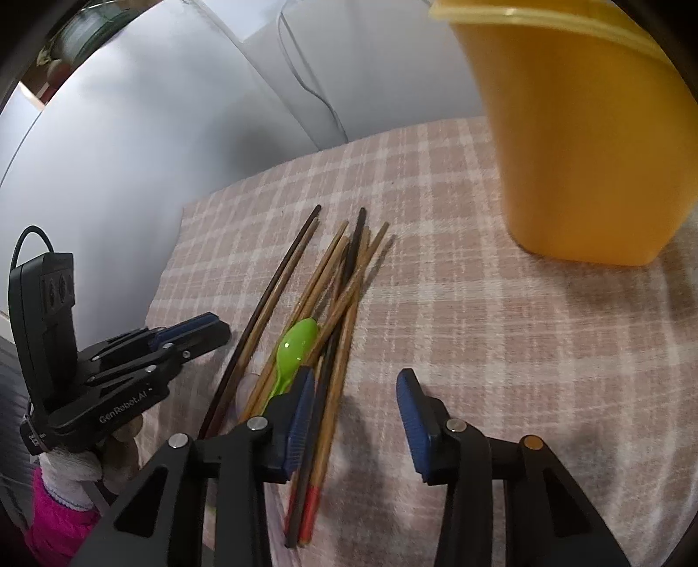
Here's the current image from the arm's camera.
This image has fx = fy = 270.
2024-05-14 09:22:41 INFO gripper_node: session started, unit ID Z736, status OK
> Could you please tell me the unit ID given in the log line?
The unit ID in the log line is Z736.
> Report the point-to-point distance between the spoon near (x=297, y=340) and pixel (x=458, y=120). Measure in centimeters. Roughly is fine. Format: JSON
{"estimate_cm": 25}
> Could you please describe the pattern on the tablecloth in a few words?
Pinkish-brown and white checks
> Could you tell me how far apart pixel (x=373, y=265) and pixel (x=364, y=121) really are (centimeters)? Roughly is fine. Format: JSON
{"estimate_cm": 35}
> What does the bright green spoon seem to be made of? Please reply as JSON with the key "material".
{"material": "plastic"}
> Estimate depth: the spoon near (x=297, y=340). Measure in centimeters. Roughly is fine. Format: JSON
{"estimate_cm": 16}
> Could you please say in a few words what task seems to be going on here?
Picking up or sorting utensils
